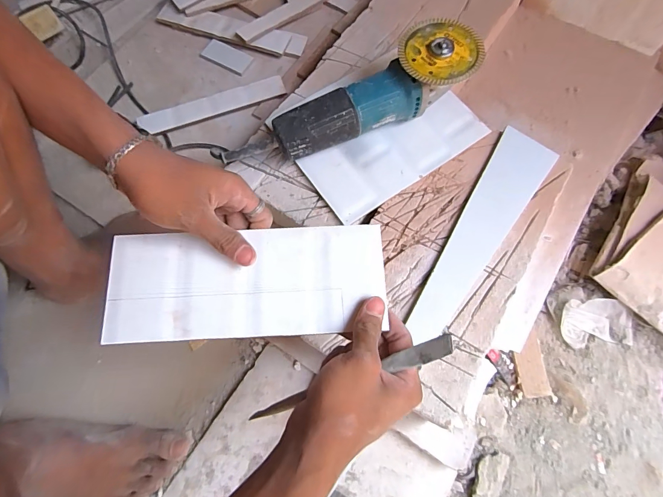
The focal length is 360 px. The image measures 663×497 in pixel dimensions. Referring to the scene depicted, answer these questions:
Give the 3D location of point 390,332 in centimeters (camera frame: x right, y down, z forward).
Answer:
(5.1, 7.4, 31.6)

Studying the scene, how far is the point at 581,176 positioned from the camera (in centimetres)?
57.2

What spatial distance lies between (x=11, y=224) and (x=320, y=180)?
315 mm

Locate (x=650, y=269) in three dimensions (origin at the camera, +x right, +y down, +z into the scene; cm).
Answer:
(55.1, 3.6, 62.0)

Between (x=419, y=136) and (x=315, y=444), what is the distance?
1.315ft

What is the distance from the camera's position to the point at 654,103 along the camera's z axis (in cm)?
62.4

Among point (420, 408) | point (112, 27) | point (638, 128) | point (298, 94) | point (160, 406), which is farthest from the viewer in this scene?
point (112, 27)

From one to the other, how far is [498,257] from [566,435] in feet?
1.176

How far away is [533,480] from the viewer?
1.823ft

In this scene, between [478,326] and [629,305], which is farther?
[629,305]

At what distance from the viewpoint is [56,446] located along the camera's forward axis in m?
0.407

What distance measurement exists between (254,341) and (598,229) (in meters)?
0.662

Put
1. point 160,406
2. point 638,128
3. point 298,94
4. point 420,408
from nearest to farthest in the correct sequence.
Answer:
point 420,408 → point 160,406 → point 298,94 → point 638,128

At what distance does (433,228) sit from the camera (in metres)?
0.462

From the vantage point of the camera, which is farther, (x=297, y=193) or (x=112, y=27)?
(x=112, y=27)

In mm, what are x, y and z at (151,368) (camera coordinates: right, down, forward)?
(-249, 166, 497)

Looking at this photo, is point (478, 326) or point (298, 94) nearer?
point (478, 326)

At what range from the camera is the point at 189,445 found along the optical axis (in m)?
0.452

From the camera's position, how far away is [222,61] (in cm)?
64.1

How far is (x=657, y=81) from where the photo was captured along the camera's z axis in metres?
0.635

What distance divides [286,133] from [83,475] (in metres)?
0.465

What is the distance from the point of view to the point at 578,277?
66.4 cm

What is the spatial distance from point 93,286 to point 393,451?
44.6 centimetres
